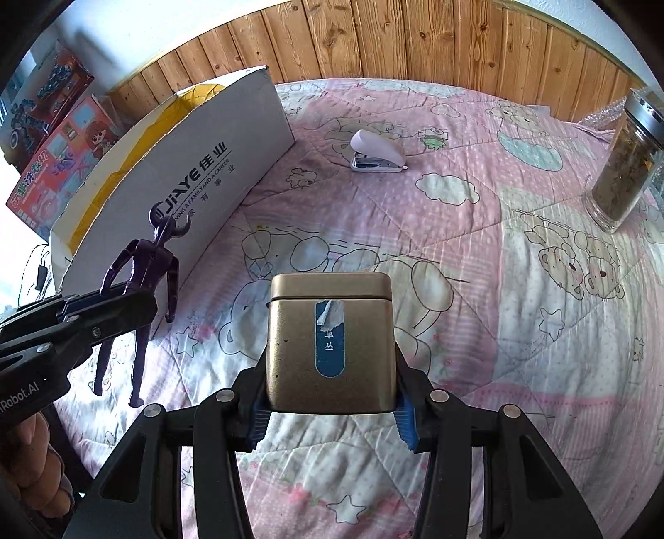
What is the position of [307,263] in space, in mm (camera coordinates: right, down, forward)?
(-20, -15, 216)

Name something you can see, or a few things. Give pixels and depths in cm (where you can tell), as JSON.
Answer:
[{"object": "glass jar", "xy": [623, 165]}, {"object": "white stapler", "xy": [375, 151], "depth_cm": 23.0}, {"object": "gold tin", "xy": [330, 336], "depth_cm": 8.5}]

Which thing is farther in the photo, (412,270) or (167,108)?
(167,108)

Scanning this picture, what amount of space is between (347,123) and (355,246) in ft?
0.693

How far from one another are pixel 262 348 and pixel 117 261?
0.406 ft

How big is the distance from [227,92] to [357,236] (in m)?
0.192

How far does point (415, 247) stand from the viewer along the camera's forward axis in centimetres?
20.4

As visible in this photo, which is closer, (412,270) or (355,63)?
(412,270)

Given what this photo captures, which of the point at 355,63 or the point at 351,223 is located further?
the point at 355,63

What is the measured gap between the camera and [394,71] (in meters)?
0.364

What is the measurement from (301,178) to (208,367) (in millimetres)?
215

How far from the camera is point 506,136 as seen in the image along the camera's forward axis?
0.841 feet

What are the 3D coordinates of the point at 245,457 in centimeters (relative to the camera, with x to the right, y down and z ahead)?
(-6.4, 13.1, 14.9)

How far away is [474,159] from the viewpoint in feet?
0.793

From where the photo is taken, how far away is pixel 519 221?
0.197m

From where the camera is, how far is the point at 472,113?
0.954 feet

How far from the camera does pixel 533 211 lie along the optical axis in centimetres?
19.9

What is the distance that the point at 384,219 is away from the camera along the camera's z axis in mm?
223
